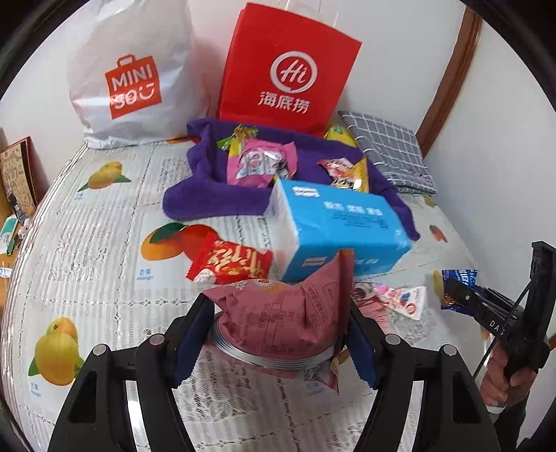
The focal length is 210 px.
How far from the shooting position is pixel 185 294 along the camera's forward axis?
16.7 cm

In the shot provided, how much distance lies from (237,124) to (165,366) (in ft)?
1.251

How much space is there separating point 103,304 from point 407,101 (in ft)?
2.793

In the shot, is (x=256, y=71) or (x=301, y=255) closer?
(x=301, y=255)

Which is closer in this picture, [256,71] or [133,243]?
[133,243]

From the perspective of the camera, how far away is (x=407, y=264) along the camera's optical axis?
0.277m

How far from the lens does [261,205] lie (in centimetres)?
23.9

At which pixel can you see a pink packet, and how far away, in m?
(256, 163), 0.230 m

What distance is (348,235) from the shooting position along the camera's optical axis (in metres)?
0.184

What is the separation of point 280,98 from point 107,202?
0.330 meters

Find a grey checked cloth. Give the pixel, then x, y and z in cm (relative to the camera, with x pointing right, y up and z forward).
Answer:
(389, 153), at (30.4, 23.3, 47.1)

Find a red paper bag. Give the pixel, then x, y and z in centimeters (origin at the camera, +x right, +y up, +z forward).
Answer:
[288,70], at (2.5, 29.8, 28.2)

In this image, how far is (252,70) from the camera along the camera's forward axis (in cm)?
27.3

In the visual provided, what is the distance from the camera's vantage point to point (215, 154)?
0.983 feet

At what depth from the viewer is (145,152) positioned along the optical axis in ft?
0.918

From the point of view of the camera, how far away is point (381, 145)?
467 mm

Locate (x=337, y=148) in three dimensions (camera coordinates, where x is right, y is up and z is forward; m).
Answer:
(0.136, 0.198, 0.413)

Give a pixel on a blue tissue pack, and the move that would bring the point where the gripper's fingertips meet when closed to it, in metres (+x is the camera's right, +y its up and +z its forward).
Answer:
(340, 223), offset (0.061, 0.052, 0.059)

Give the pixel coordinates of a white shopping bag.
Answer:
(131, 80)

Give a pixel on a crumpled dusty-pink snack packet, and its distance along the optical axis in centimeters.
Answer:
(278, 303), 9.4 centimeters

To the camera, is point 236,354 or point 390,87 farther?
point 390,87

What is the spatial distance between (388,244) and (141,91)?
0.394 metres

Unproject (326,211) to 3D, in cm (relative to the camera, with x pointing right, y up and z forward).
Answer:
(4.8, 2.7, 19.2)
